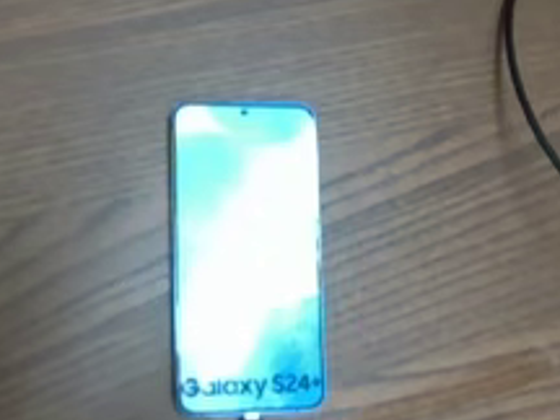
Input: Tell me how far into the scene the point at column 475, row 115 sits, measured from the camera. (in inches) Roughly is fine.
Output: 19
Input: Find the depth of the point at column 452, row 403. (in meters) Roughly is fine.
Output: 0.45
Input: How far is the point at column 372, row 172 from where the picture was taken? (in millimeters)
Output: 458
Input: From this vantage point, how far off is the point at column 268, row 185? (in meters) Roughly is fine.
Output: 0.44
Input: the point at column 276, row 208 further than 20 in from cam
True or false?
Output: false
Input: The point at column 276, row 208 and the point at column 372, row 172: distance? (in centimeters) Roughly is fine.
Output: 6
